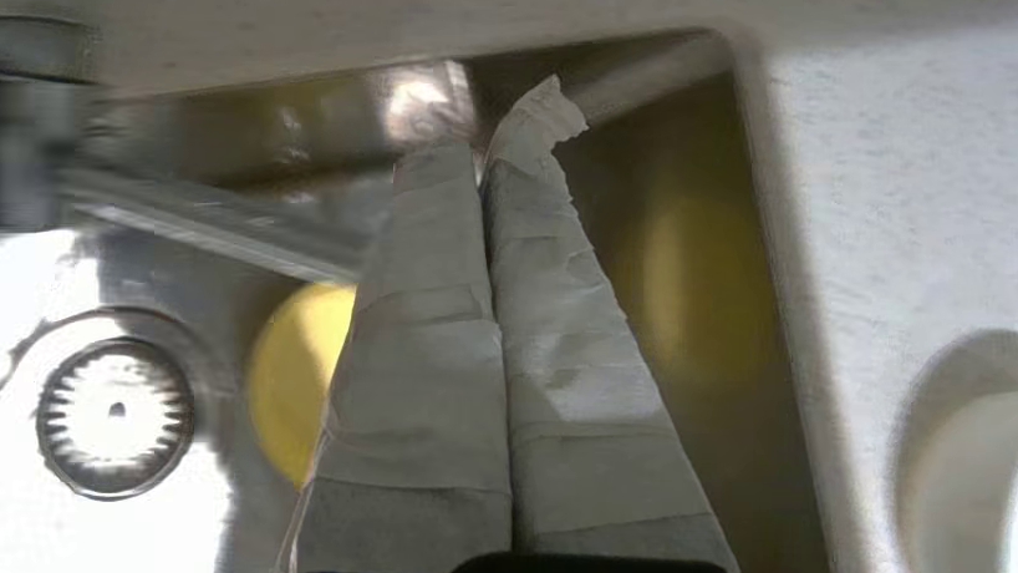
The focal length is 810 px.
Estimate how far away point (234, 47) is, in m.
0.249
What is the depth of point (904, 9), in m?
0.322
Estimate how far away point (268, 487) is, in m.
0.446
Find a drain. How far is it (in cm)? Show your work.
Position in the image: (113, 416)
Edges: (58, 475), (173, 360)
Size in the image = sqrt((173 - 58)^2 + (475 - 360)^2) = 163 px
Real size ≈ 8.2 cm
Depth = focal length * real size / size in the image = 810 * 8.2 / 163 = 40.7 cm
